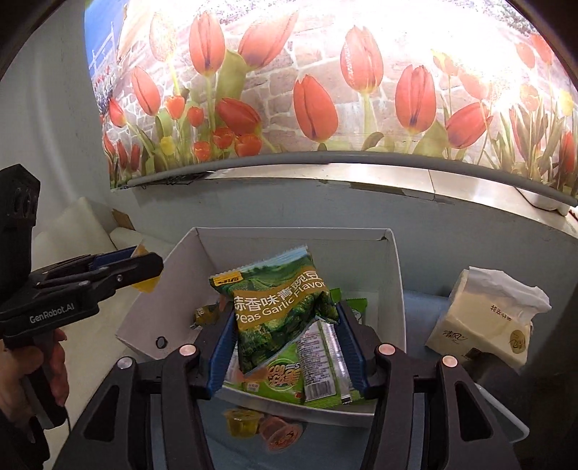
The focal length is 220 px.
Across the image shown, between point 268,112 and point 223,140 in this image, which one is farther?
point 223,140

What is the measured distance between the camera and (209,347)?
0.261 ft

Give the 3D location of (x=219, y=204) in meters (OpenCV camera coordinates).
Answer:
(-0.159, -0.111, 0.519)

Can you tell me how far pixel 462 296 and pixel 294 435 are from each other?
242 millimetres

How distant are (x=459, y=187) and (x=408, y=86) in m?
0.195

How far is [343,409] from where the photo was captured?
19.6 cm

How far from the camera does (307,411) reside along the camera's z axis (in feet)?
0.440

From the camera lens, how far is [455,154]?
0.734ft

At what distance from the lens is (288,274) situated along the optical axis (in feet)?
0.435

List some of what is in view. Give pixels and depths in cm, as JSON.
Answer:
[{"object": "crinkly green pea bag", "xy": [278, 310], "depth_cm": 10.9}]

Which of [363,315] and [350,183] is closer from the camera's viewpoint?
[363,315]

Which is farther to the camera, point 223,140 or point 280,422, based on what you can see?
point 223,140

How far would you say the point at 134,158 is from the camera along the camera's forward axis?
1.555ft

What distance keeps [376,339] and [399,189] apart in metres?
0.297

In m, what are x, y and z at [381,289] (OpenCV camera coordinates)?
(0.134, 0.055, 0.285)

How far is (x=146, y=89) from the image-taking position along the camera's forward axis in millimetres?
316

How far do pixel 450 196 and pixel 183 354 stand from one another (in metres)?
0.376

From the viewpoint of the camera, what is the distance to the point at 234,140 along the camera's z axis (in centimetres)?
34.8
